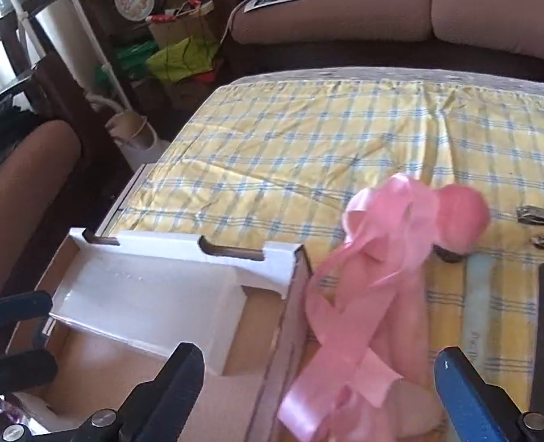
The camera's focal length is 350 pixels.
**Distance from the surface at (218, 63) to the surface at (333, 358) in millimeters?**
1291 millimeters

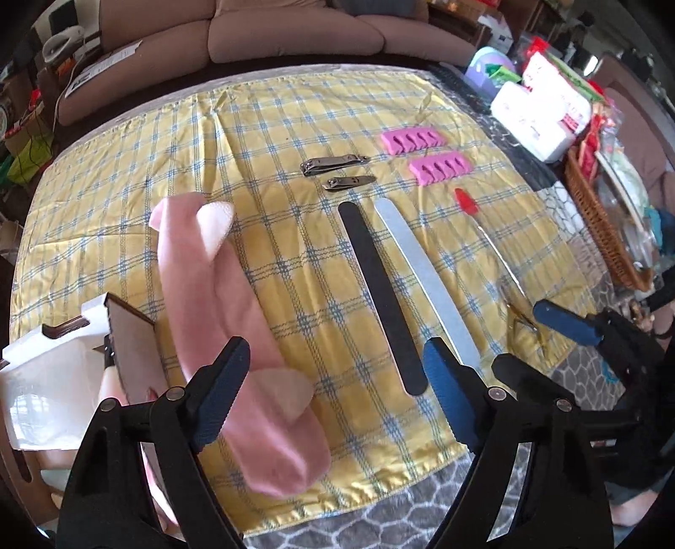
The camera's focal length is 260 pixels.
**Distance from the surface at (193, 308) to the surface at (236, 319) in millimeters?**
34 millimeters

